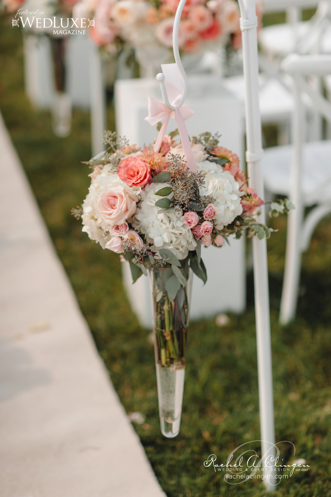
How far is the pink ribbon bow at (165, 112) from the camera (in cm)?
227.7
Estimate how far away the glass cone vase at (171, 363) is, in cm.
241.4
